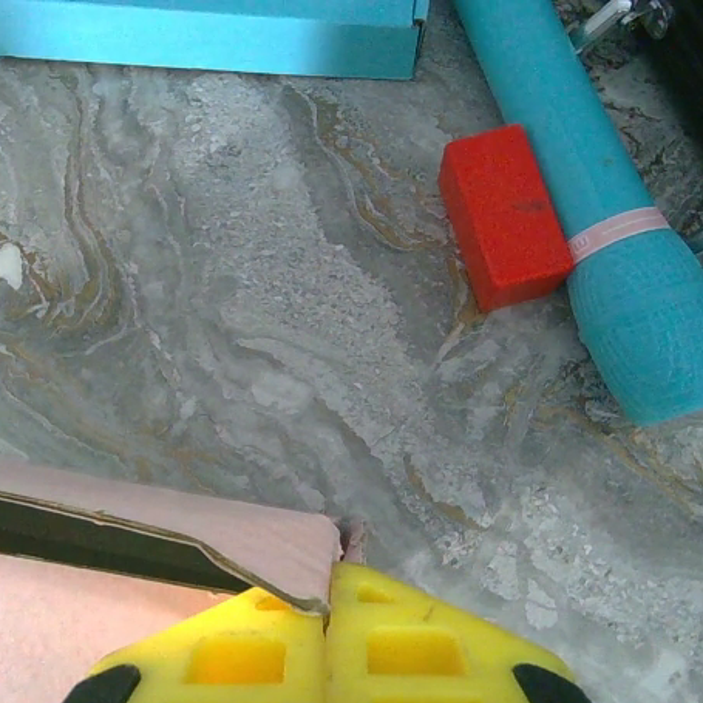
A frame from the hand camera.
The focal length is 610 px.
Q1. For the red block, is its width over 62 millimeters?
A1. no

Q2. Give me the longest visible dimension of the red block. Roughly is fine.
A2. about 63 millimeters

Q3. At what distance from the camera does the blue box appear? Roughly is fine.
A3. about 247 millimeters

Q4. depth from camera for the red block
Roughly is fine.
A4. about 213 millimeters

